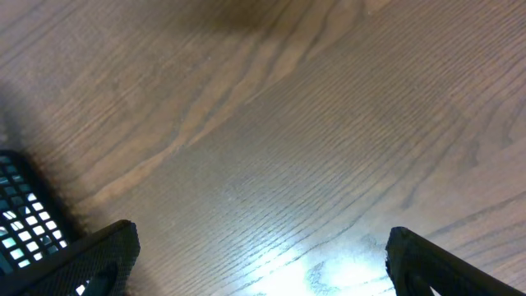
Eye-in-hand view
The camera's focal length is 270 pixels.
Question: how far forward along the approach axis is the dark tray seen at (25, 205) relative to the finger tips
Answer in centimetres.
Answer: 14.7 cm

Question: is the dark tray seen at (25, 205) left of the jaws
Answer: Yes

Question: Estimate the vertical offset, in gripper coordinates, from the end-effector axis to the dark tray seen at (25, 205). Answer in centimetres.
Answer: Down 9.5 cm

